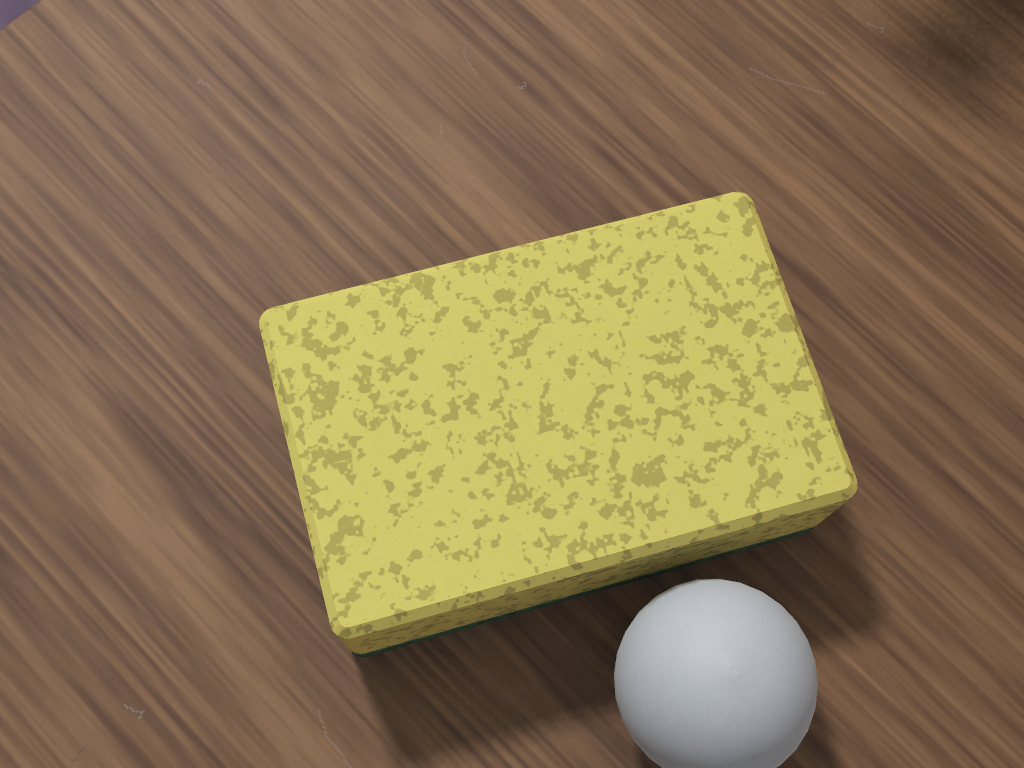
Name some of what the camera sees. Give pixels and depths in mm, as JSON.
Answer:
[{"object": "ball", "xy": [715, 678], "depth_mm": 252}]

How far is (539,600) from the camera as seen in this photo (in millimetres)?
284

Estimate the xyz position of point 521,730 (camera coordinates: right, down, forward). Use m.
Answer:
(0.002, 0.078, 0.290)

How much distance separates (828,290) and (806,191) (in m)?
0.028

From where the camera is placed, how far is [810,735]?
291mm

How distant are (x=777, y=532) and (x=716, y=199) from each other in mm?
76

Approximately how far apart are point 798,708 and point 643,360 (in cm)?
7.8

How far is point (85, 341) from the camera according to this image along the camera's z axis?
316 mm

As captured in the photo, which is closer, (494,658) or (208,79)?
(494,658)

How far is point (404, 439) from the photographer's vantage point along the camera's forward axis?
26.9 cm

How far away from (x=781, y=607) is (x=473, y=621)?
0.223 ft

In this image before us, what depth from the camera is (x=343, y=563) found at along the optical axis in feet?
0.856

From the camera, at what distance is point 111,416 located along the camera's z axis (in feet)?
1.017

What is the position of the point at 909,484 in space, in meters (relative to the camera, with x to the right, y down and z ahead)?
(0.096, 0.024, 0.309)

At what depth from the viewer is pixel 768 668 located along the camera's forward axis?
0.254m

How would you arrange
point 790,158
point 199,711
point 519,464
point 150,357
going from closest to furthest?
1. point 519,464
2. point 199,711
3. point 150,357
4. point 790,158

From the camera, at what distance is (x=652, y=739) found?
26.0 centimetres

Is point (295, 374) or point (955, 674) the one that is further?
point (955, 674)
